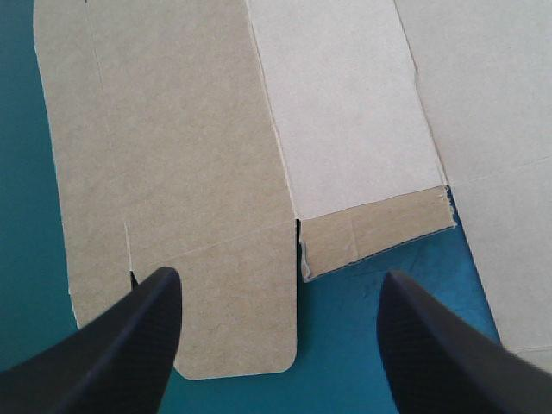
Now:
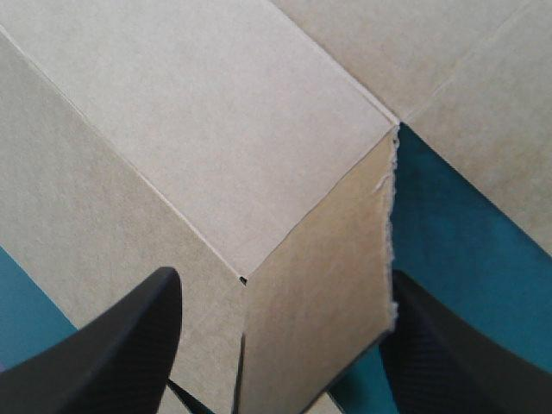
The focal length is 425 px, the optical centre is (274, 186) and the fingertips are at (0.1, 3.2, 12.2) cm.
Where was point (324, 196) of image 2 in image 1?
[382, 200]
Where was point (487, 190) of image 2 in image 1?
[471, 241]
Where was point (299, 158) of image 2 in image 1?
[380, 172]
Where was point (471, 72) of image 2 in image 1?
[496, 179]
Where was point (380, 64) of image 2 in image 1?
[455, 151]
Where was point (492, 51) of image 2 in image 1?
[511, 174]
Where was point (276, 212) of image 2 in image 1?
[347, 193]
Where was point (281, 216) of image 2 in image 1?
[349, 197]
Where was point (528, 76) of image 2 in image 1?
[521, 194]
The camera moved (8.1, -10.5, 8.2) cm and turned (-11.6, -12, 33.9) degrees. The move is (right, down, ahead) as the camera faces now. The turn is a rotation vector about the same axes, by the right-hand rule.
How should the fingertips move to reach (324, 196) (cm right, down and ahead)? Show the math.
In image 1: (382, 200)
Lens distortion: small
With the camera's turn undone = (382, 200) rotated by (11.6, 12, -33.9) degrees = (445, 18)
Shift in y = 18 - 196 = -178 px
Pixels from centre = 18 - 186 = -168 px
Depth = (focal length * move down - pixels from centre * move ahead) / shift = (425 * (-10.5) - (-168) * 8.2) / (-178) = (-4462.5 - (-1377.6)) / (-178) = -3084.9 / (-178) = 17.3 cm
Right of the camera = (x - centre x) * depth / focal length = (324 - 274) * 17.3 / 425 = 2.0 cm
Down from the camera = (y - centre y) * depth / focal length = (196 - 186) * 17.3 / 425 = 0.4 cm
From the fingertips = (right, down, depth) - fingertips = (2.0, 0.4, 17.3) - (0.1, 3.2, 12.2) = (1.9, -2.8, 5.1) cm
Between the fingers? no
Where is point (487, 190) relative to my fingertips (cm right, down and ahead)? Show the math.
In image 1: (471, 241)
Lens distortion: small
With the camera's turn undone = (471, 241) rotated by (11.6, 12, -33.9) degrees = (564, -6)
Shift in y = -6 - 190 = -196 px
Pixels from centre = -6 - 186 = -192 px
Depth = (focal length * move down - pixels from centre * move ahead) / shift = (425 * (-10.5) - (-192) * 8.2) / (-196) = (-4462.5 - (-1574.4)) / (-196) = -2888.1 / (-196) = 14.7 cm
Right of the camera = (x - centre x) * depth / focal length = (487 - 274) * 14.7 / 425 = 7.4 cm
Down from the camera = (y - centre y) * depth / focal length = (190 - 186) * 14.7 / 425 = 0.1 cm
From the fingertips = (right, down, depth) - fingertips = (7.4, 0.1, 14.7) - (0.1, 3.2, 12.2) = (7.3, -3.1, 2.5) cm
Between the fingers? no
